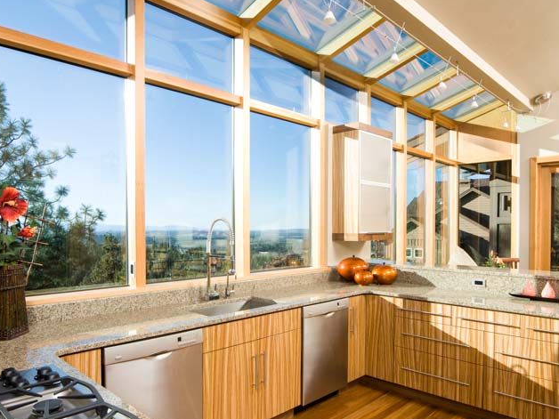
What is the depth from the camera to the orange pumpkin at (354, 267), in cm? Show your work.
Opposite edges: (340, 277), (364, 260)
Real size parallel to the image plane ≈ 28.4 cm
Apparent size = √((364 − 340)² + (277 − 260)²) = 29 px
Focal length ≈ 420 px
Depth = focal length × real size ÷ apparent size = 420 × 28.4 ÷ 29 = 411.3 cm
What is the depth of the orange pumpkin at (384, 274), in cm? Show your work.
Opposite edges: (371, 272), (398, 272)
Real size parallel to the image plane ≈ 24.5 cm
Apparent size = 398 − 371 = 27 px
Depth = focal length × real size ÷ apparent size = 420 × 24.5 ÷ 27 = 381.1 cm
